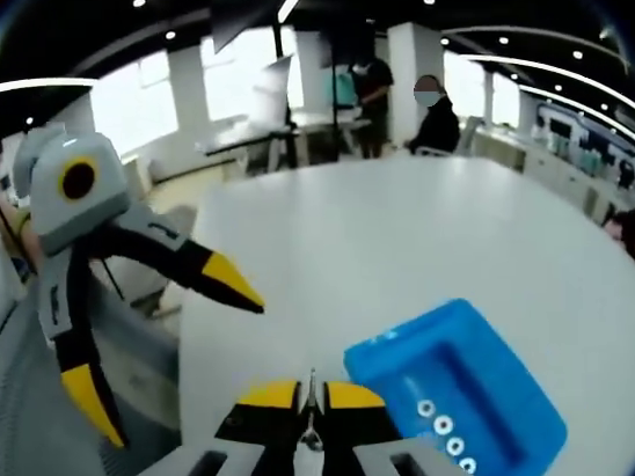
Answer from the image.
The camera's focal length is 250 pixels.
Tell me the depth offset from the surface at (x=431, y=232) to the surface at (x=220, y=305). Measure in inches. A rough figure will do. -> approximately -4 inches
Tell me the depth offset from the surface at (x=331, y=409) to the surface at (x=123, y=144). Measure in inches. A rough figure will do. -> approximately 114 inches
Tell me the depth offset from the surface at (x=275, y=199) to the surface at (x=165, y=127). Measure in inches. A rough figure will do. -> approximately 103 inches
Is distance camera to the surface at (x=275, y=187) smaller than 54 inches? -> yes
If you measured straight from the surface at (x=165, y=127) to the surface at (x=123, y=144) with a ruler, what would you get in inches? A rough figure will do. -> approximately 33 inches
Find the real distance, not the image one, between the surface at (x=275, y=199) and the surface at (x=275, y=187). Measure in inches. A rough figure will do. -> approximately 3 inches
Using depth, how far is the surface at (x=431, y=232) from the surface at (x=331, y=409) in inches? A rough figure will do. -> approximately 15 inches
